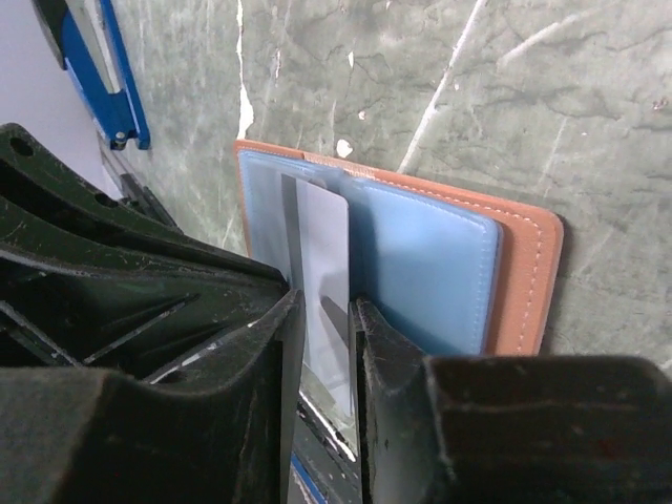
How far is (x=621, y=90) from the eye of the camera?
0.074 m

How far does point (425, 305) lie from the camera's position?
11.7cm

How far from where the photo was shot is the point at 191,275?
0.160m

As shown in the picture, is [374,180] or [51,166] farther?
[51,166]

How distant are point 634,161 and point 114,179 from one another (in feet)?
2.180

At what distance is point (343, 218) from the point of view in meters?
0.128

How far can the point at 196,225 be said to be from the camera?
0.315m

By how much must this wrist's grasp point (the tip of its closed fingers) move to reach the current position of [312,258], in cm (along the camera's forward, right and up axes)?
(0.5, -0.9, 1.3)

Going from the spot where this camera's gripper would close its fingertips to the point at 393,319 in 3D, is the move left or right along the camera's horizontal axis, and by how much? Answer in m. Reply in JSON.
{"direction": "right", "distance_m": 0.019}

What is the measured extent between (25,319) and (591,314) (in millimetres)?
171

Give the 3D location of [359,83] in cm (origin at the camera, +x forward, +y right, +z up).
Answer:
(12.9, 0.5, 5.2)

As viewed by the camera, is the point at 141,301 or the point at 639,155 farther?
the point at 141,301

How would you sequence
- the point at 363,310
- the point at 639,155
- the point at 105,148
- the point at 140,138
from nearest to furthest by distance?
the point at 639,155
the point at 363,310
the point at 140,138
the point at 105,148

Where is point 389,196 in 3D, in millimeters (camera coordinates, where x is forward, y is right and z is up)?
(118, 13, 15)

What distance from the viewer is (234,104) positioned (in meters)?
0.209

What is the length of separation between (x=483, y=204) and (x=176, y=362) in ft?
0.469

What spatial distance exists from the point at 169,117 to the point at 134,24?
0.300ft

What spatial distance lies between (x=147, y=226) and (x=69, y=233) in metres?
0.029

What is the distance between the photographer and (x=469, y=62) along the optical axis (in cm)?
9.6

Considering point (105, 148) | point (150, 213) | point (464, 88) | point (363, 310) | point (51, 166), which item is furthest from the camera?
point (105, 148)

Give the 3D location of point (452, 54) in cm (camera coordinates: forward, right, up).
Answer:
(10.0, 2.6, 4.7)

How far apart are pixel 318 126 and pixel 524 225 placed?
0.090 meters

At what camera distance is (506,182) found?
0.096 meters

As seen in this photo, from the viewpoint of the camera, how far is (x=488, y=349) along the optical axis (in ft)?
0.346

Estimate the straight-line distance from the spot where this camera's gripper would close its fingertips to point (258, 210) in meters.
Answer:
0.063

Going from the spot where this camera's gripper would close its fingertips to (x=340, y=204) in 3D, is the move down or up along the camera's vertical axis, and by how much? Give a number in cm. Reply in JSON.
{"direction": "up", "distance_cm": 3.1}

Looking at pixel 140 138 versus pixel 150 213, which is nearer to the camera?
pixel 140 138
